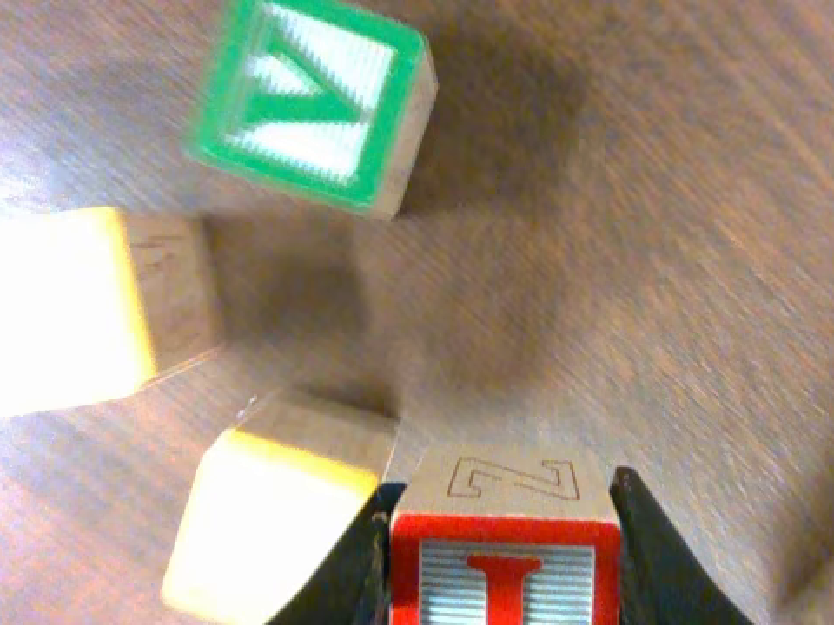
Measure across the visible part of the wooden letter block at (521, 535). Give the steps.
Actual span ~ 3.0 cm
Edges: (391, 535), (619, 535)
Span in pixels = 619 - 391 = 228 px
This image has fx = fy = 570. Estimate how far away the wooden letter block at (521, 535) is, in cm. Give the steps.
Distance from the camera = focal length * actual span / span in pixels = 570 * 3.0 / 228 = 7.5 cm
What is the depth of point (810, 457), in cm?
13.5
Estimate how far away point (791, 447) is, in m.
0.135
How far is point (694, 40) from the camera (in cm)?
12.4
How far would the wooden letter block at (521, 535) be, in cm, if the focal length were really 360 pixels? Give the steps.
Distance from the camera = focal length * actual span / span in pixels = 360 * 3.0 / 228 = 4.7 cm
